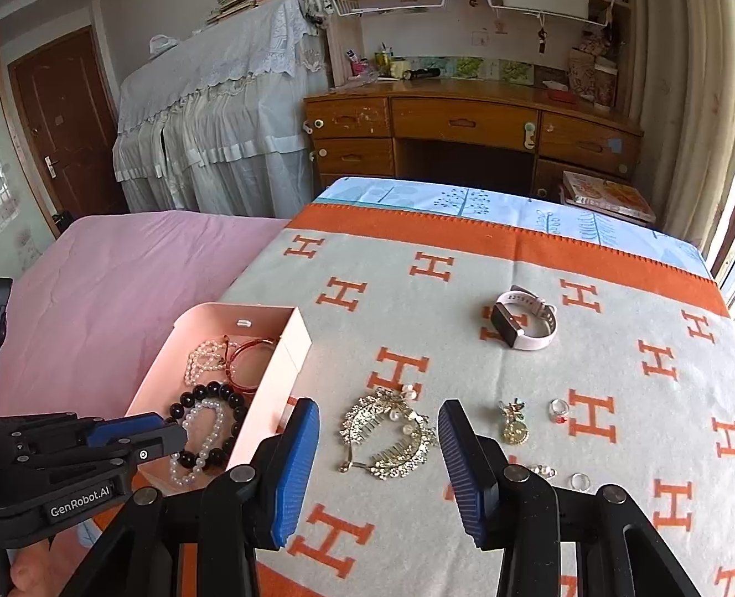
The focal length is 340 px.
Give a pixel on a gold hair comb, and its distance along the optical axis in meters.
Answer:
[388, 436], 0.242 meters

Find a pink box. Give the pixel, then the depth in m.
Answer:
(303, 345), 0.306 m

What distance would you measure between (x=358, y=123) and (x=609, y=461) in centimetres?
122.9

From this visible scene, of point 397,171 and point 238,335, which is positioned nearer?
point 238,335

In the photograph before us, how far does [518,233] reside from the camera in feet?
1.359

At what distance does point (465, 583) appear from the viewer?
0.153m

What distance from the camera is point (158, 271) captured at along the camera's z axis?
2.364ft

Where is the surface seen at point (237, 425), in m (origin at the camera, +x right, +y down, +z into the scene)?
(-0.107, 0.102, 0.249)

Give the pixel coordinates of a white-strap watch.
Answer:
(521, 320)

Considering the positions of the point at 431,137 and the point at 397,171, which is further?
the point at 397,171

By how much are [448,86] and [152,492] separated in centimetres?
134.4

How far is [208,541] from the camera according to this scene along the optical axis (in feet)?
0.164

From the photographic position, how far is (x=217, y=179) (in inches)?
57.39

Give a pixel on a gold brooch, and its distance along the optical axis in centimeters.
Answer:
(514, 422), 22.7 centimeters

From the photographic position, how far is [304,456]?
0.093 m

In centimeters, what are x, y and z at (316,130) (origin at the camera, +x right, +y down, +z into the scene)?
(-19.9, -65.9, 120.1)

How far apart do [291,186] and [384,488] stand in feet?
4.478

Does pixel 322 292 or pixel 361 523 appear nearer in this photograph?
pixel 361 523

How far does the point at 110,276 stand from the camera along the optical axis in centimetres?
76.5

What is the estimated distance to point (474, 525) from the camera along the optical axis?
0.064m

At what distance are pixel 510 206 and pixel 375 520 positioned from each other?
17.95 inches

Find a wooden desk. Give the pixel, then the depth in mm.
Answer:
[469,124], 967 mm
